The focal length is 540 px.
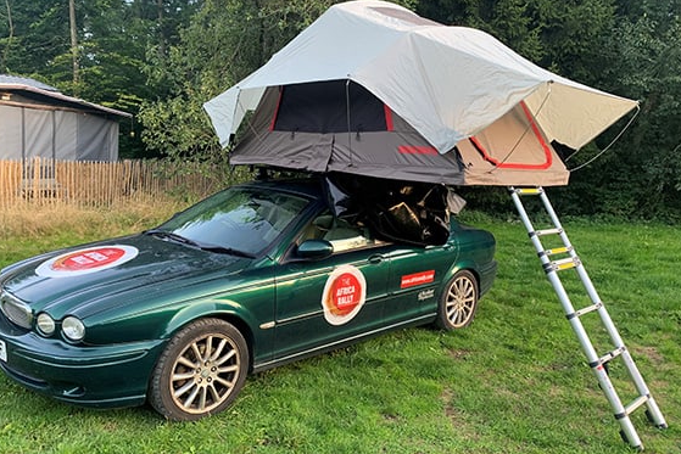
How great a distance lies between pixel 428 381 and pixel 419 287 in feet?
2.92

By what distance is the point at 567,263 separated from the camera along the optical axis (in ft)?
12.5

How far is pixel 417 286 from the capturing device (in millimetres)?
4659

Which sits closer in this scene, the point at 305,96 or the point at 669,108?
the point at 305,96

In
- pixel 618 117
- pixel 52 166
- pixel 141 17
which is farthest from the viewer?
pixel 141 17

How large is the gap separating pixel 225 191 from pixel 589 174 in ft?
41.0

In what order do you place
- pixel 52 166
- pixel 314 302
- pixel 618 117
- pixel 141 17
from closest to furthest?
pixel 314 302 → pixel 618 117 → pixel 52 166 → pixel 141 17

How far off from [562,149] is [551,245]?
5.04 metres

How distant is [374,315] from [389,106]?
1.64 metres

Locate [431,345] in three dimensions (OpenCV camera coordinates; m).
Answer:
(0.82, 1.06, 4.81)

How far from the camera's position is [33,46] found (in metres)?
28.0

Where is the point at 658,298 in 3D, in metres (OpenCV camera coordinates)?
(3.81, 0.86, 6.49)

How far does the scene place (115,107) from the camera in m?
22.7

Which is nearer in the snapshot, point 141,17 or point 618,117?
point 618,117

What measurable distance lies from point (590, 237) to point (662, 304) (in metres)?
4.84

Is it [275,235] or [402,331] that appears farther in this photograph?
[402,331]

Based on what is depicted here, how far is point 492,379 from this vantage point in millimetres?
4243

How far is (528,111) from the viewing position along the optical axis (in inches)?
176

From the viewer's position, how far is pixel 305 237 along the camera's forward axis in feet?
12.9

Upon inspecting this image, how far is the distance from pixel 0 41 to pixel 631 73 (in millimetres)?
27459

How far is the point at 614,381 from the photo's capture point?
4273 millimetres

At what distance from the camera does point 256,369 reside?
3605mm

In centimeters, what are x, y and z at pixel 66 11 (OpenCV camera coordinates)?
(-1460, -1148, 2846)
